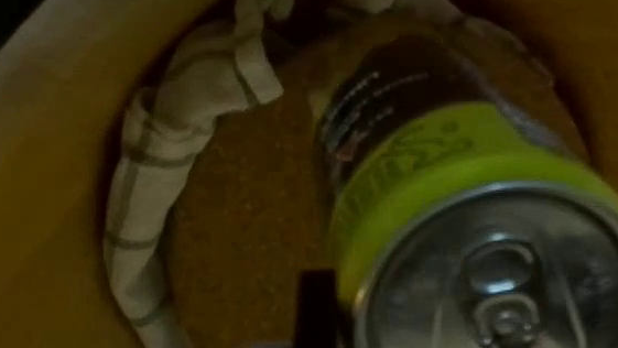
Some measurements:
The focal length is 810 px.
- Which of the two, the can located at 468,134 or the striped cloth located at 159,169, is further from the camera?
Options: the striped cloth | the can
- the striped cloth
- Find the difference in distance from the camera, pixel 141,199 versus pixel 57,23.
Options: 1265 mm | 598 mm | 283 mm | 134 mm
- 134 mm
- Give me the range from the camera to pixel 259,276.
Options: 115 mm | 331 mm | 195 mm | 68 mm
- 331 mm
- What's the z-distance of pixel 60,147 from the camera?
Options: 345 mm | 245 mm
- 245 mm
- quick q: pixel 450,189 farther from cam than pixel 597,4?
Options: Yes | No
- No
